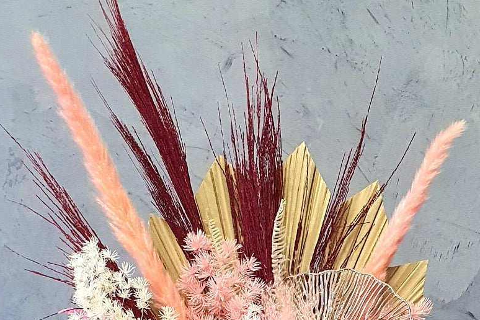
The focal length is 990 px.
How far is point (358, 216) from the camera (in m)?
0.921
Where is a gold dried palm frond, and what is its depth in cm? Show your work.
Pixel: (298, 224)
Edges: (151, 216), (425, 262)
Span in pixels = √((425 − 151)² + (262 − 216)²) = 278 px
True span ≈ 26.1 cm
Depth = focal length × true span ÷ span in pixels = 990 × 26.1 ÷ 278 = 92.9 cm
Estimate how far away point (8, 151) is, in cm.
120.7
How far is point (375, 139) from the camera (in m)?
1.185
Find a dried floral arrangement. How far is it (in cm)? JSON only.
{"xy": [234, 311], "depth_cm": 87.5}
